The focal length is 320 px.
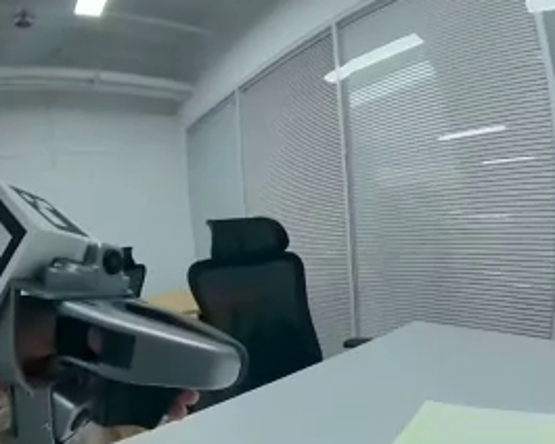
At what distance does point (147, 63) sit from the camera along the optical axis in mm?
3371

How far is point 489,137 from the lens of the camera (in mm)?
1211

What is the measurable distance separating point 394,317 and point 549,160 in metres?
1.06

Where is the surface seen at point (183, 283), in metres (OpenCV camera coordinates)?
(-0.988, 0.607, 3.257)

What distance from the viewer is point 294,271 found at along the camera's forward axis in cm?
127.7

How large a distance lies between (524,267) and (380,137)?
38.45 inches

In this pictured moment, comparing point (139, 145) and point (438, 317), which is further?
point (139, 145)

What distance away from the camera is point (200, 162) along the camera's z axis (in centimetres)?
327.8

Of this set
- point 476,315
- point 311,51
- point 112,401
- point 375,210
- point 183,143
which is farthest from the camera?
point 183,143

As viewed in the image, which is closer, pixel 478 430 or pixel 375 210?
pixel 478 430

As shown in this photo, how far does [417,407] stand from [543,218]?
1062 mm

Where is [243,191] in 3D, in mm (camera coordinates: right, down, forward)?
(-270, -247, 2648)

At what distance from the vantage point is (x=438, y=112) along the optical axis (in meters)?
1.40

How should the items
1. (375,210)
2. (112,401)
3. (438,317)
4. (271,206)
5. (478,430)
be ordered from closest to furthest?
1. (112,401)
2. (478,430)
3. (438,317)
4. (375,210)
5. (271,206)

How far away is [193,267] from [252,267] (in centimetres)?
23.0

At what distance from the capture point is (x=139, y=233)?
10.335ft

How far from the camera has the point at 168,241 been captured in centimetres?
327.6

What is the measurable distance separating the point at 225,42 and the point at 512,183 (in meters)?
2.72

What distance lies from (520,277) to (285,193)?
1558 mm

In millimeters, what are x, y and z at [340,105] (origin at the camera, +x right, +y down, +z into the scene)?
(347, -688, 1863)

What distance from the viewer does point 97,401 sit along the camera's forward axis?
7.27 inches

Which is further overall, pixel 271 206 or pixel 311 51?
pixel 271 206

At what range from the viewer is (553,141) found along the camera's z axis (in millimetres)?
993
